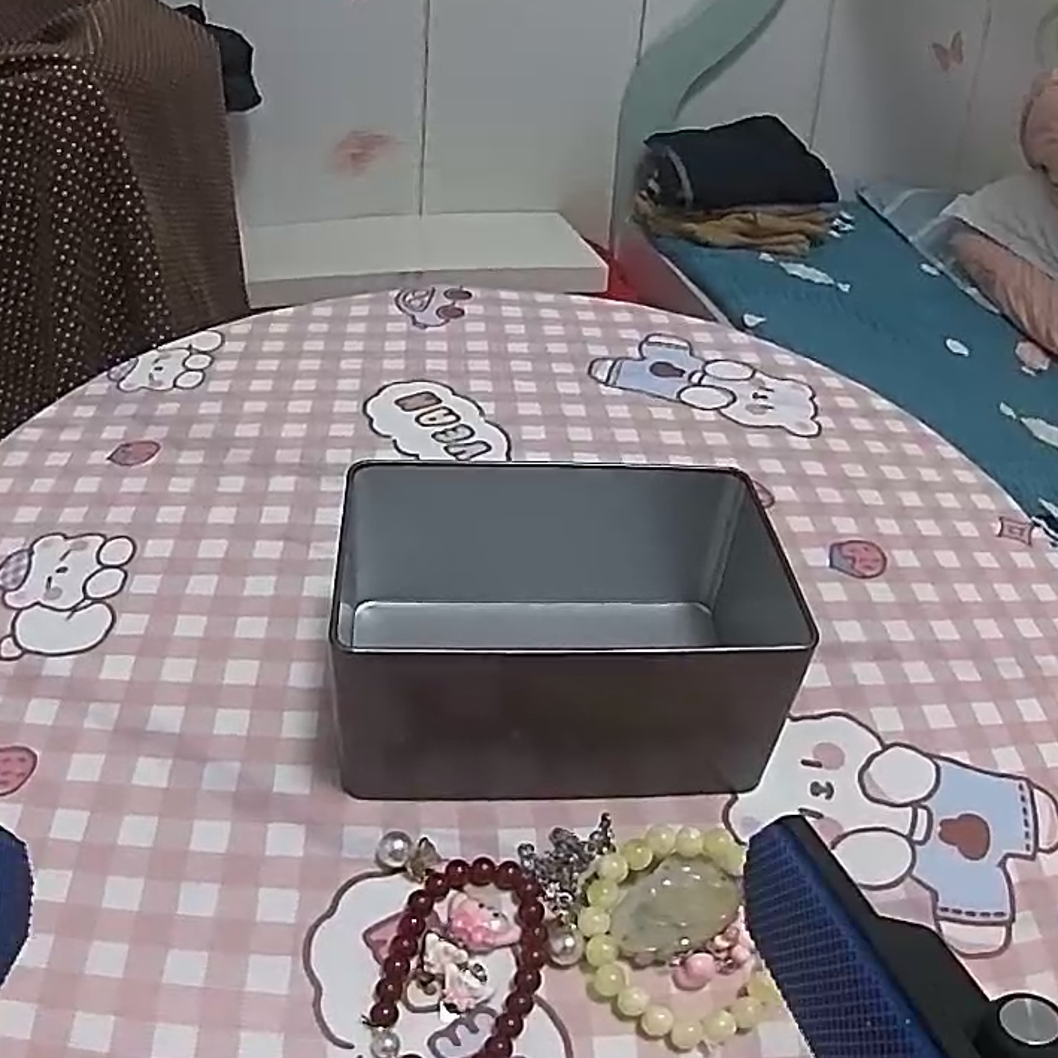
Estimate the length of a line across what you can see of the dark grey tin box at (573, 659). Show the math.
True span ≈ 11.8 cm
Endpoints: (573, 464), (573, 797)
Span in the image = 797 - 464 = 333 px
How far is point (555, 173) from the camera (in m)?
1.664
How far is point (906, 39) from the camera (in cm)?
146.5
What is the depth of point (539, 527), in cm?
34.1
